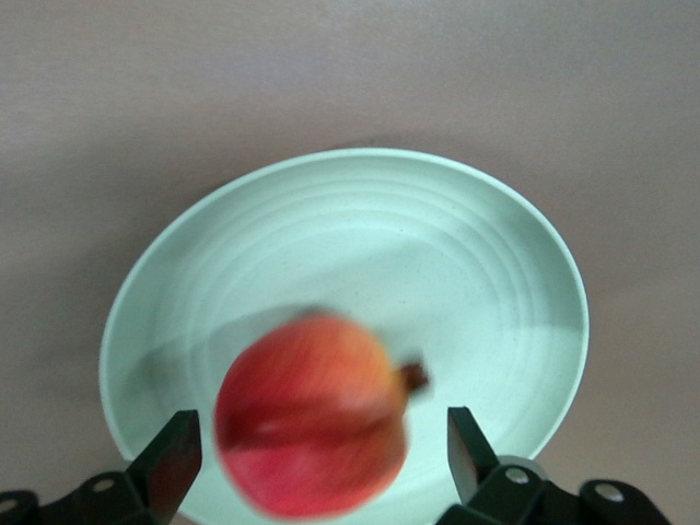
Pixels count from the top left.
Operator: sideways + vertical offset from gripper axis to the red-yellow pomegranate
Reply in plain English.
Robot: Approximately 0.3 centimeters to the left and 0.7 centimeters up.
